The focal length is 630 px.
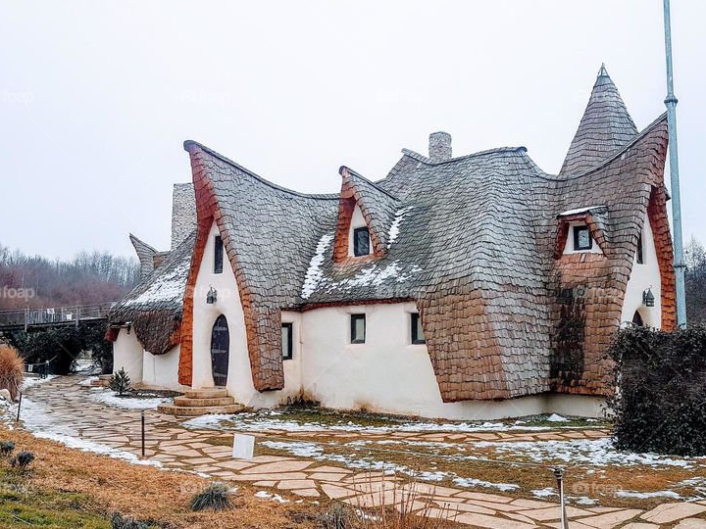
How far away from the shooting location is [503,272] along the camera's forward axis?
13.0 meters

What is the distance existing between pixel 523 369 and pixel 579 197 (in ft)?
14.7

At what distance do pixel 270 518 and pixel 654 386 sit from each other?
6025 millimetres

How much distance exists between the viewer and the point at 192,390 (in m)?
15.7

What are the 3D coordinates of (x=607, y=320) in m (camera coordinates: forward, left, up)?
(12.48, -5.12, -1.13)

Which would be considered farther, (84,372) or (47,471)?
(84,372)

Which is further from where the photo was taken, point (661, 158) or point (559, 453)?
point (661, 158)

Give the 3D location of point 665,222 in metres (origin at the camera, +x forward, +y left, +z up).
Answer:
(14.77, -7.47, 1.00)

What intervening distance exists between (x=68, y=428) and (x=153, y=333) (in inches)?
304

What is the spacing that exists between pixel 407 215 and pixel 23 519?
12.7 metres

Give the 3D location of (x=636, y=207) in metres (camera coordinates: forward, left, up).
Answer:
(13.03, -5.98, 1.21)

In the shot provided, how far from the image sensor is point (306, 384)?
16.1 meters

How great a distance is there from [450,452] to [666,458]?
2.95 m

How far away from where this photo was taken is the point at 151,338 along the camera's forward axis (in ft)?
64.9

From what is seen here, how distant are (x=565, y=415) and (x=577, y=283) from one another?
9.20ft

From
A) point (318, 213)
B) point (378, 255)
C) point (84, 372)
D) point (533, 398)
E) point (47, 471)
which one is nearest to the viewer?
point (47, 471)

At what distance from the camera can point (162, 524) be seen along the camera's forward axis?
209 inches

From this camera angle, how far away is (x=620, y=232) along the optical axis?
13031 mm

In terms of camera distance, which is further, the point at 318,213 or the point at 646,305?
the point at 318,213

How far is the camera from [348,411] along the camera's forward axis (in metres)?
14.9

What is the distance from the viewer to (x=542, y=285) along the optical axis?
1369 cm

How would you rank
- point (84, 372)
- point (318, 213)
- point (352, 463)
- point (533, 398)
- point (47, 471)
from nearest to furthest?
point (47, 471)
point (352, 463)
point (533, 398)
point (318, 213)
point (84, 372)

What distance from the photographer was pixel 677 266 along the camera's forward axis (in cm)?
976
